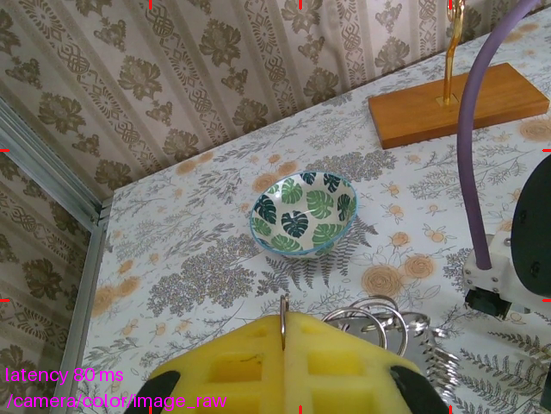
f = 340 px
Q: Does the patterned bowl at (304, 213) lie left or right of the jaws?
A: Right.
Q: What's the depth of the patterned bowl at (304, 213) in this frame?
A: Approximately 0.428 m.
